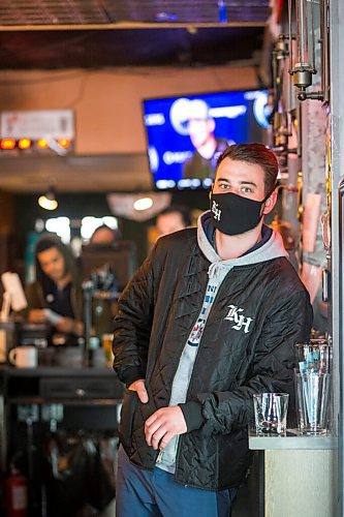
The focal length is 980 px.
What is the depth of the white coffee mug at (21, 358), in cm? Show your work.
Endpoints: (8, 357), (38, 357)
Actual span ≈ 18.2 cm
Apparent span = 38 - 8 = 30 px
Depth = focal length × actual span / apparent span = 980 × 18.2 / 30 = 594.5 cm
